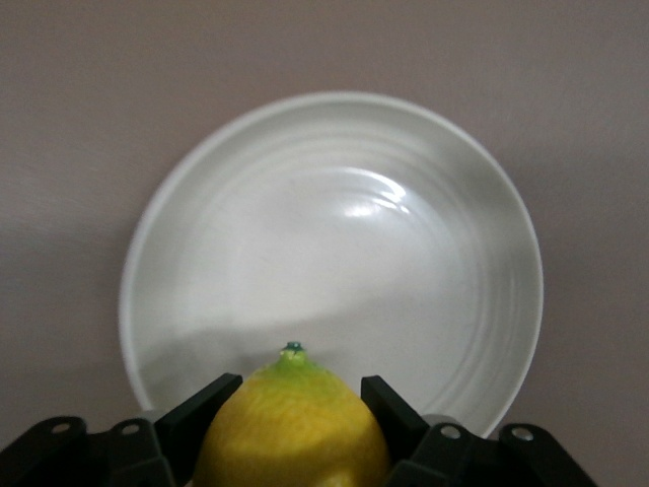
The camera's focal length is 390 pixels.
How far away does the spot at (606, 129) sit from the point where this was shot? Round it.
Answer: Its depth is about 22 centimetres.
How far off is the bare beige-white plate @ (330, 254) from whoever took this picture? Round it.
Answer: 19 centimetres, roughly.
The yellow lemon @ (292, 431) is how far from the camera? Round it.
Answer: Maybe 10 centimetres.
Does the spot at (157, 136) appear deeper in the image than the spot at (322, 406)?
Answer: Yep.
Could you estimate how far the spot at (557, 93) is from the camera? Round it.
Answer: Estimated at 21 centimetres.
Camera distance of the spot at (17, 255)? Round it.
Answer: 17 centimetres.
